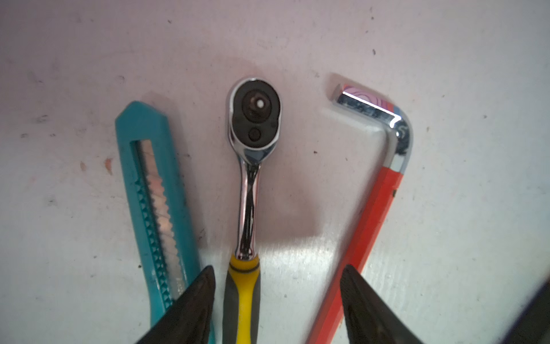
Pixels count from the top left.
> How far off are the gripper fingertips from the teal utility knife? Use centimetres. A rough figure will do. Just the number.
7
